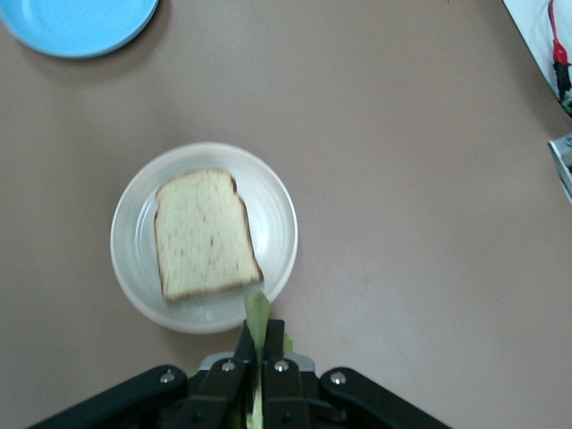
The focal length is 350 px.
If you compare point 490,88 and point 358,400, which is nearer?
point 358,400

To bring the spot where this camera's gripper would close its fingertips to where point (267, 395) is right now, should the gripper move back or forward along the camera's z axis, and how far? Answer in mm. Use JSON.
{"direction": "back", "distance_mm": 62}

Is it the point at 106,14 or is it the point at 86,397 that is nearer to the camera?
the point at 86,397

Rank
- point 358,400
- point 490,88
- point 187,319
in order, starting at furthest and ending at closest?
point 490,88 → point 187,319 → point 358,400

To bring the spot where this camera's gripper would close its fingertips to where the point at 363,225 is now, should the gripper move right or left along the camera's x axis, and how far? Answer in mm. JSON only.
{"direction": "right", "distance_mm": 96}

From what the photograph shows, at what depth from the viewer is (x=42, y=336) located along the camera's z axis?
371mm

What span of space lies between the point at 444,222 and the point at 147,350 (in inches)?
14.09

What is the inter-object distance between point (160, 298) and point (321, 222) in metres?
0.19

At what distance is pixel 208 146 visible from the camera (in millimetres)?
384

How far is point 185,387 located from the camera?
0.11 meters

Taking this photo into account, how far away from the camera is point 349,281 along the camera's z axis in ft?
1.26

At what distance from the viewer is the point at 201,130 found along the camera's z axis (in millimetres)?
410

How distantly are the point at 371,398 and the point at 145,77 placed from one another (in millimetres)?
439

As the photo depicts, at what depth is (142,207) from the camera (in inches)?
14.84

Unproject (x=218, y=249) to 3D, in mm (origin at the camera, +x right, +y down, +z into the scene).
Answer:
(-74, 36, 369)

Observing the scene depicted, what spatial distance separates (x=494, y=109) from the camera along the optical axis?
0.42 metres

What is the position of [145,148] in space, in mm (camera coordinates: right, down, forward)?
(-168, -79, 406)

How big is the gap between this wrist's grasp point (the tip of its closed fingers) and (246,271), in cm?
20.4

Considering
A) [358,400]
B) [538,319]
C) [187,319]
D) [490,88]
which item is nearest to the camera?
[358,400]

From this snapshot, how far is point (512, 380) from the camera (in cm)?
36.7

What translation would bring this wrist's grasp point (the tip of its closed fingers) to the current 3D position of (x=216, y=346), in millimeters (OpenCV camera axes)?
(-66, 80, 206)

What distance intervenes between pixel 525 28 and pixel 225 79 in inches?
15.20

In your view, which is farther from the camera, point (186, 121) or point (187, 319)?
point (186, 121)

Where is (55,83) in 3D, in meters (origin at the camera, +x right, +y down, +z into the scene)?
(-0.284, -0.162, 0.419)

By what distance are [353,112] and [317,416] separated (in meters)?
0.37

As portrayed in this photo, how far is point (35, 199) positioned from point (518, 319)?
1.844ft

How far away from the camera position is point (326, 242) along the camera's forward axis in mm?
389
